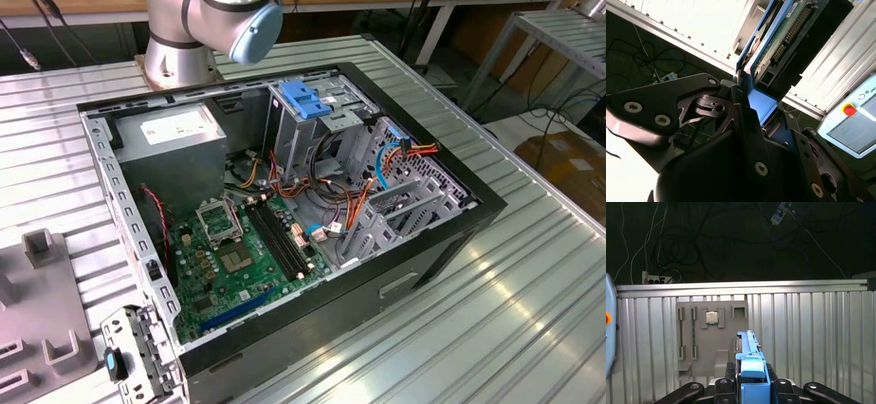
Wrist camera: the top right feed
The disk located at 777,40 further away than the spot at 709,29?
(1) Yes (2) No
(2)
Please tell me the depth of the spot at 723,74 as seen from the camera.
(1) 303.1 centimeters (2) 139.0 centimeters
(2)
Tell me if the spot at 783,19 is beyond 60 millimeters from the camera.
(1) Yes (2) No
(1)
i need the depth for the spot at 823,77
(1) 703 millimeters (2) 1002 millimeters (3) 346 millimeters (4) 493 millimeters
(4)
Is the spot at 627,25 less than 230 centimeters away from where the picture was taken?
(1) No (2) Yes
(2)
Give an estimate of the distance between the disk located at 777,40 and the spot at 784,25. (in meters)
0.012 meters
